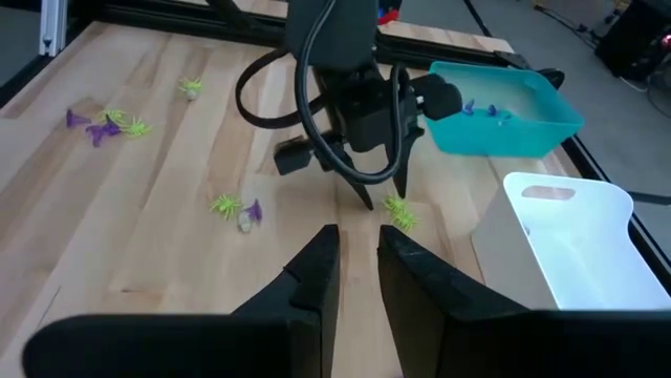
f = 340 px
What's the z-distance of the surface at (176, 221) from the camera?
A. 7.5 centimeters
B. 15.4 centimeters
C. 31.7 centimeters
C. 31.7 centimeters
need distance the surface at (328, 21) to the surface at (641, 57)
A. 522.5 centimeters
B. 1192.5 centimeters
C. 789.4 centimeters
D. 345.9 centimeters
D. 345.9 centimeters
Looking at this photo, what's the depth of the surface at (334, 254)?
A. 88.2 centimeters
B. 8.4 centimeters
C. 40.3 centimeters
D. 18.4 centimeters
B. 8.4 centimeters
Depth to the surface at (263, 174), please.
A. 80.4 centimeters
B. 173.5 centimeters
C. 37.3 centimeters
C. 37.3 centimeters
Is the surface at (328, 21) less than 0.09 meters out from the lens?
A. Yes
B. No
B. No
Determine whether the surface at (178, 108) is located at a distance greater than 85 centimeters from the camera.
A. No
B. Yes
A. No
